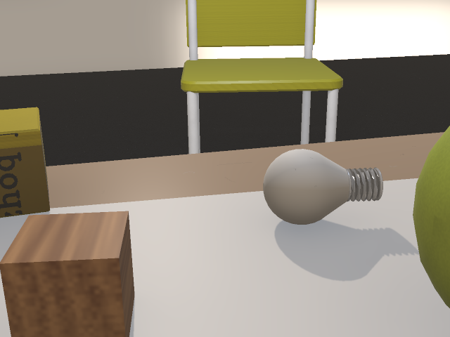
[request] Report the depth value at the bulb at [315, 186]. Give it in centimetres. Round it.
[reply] 21 centimetres
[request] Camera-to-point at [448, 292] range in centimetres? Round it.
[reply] 14 centimetres
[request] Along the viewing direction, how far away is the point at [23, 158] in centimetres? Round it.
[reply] 23 centimetres
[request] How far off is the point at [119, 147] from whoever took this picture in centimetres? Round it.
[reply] 246 centimetres
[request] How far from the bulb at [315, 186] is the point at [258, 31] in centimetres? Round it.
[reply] 166 centimetres
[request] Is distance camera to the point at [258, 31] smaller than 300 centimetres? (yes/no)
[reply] yes
